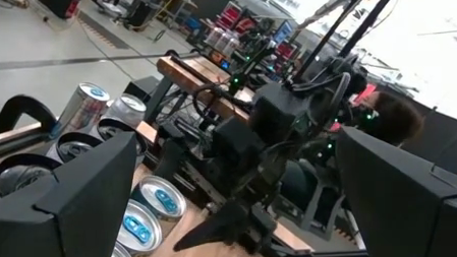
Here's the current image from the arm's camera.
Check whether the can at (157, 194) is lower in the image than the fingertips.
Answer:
Yes
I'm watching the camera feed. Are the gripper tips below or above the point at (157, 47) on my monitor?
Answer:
Below
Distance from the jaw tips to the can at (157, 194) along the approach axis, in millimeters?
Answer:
158 millimeters
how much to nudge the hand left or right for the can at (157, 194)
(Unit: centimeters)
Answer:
Left: 4.9 centimeters
